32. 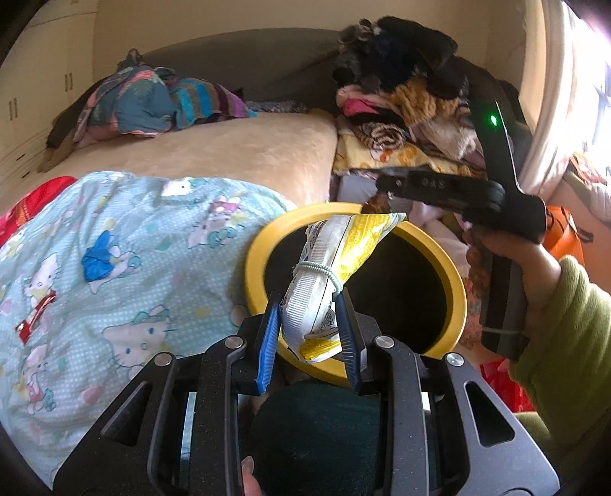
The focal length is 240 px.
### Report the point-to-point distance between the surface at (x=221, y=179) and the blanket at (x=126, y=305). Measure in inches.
about 11.8 in

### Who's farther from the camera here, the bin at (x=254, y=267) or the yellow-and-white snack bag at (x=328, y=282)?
the bin

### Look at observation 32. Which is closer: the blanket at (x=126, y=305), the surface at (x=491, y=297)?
the surface at (x=491, y=297)

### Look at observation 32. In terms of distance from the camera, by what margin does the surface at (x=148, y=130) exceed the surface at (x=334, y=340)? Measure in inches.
about 25.7 in

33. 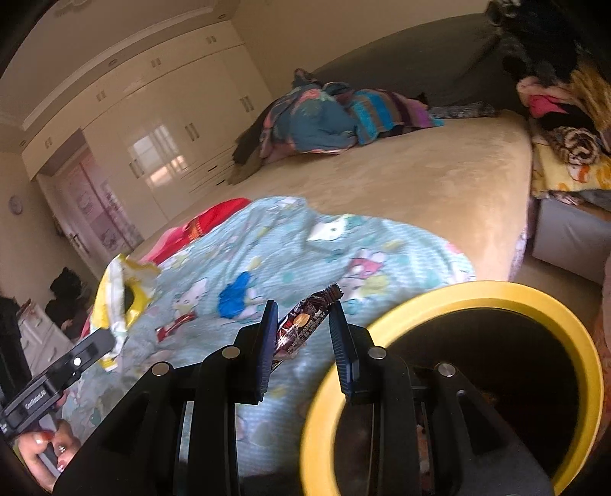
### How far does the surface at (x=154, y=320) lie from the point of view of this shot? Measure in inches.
about 16.2 in

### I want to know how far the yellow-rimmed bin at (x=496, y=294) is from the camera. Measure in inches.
about 6.6 in

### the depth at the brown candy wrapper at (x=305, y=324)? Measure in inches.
about 4.5 in

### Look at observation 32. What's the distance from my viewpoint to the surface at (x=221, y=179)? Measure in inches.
about 16.8 in

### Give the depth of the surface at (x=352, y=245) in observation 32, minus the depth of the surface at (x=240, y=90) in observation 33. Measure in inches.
-91.7 in

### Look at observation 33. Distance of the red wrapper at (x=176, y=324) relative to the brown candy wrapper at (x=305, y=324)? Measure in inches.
about 15.0 in

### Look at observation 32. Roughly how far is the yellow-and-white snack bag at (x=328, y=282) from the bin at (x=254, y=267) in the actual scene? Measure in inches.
about 5.7 in

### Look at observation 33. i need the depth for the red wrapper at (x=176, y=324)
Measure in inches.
about 15.2 in

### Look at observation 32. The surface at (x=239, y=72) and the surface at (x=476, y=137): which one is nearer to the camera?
the surface at (x=476, y=137)

